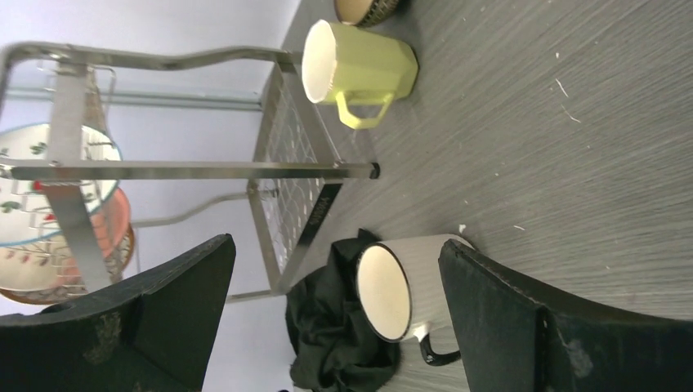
- Picture-wise, does getting the black cloth @ <347, 361> to the mug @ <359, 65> require moving it down or up?
= up
- Is the mug located left or right of the gripper in the camera view?
= right
- Would the fingertips overshoot the mug if the gripper advanced 0.14 meters?
= no
